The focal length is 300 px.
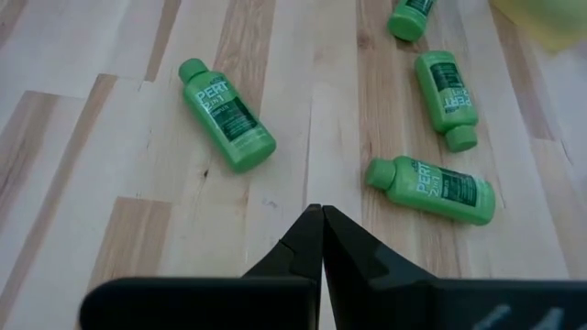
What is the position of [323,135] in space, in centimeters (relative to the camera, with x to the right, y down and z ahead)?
(2.7, -2.7, 25.7)

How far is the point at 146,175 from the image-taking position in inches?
8.52

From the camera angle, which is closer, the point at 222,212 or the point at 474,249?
the point at 222,212

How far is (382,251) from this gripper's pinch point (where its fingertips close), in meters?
0.041

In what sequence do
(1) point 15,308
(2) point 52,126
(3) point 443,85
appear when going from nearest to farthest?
(1) point 15,308 → (2) point 52,126 → (3) point 443,85

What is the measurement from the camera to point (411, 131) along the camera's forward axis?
10.82 inches

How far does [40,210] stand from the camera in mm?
195

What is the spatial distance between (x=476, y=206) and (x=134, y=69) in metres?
0.296

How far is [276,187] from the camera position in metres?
0.230

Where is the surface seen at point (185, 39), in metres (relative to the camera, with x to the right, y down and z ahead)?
(-0.099, -0.118, 0.275)

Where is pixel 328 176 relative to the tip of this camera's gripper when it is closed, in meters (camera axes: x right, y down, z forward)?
(0.019, -0.011, 0.133)

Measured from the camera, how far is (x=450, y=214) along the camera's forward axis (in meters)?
0.227

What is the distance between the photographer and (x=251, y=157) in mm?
213

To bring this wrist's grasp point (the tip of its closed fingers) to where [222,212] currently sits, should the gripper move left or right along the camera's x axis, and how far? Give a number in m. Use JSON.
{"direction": "left", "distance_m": 0.061}

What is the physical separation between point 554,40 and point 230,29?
377 millimetres

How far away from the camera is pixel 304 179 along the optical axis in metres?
0.237

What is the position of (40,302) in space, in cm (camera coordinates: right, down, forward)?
(-14.9, 8.0, 17.5)

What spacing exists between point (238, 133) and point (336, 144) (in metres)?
0.087

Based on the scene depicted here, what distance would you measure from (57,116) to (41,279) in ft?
0.384

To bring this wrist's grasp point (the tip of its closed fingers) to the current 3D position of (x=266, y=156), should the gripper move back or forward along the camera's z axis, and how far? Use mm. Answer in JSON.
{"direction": "forward", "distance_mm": 114}

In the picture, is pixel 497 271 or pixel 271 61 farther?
pixel 271 61

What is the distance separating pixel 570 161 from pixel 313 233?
342 millimetres

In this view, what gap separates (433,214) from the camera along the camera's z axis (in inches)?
9.57

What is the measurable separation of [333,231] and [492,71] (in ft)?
1.136

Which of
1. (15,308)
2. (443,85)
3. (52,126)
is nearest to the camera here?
(15,308)

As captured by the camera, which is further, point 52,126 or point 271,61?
point 271,61

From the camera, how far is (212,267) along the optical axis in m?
0.199
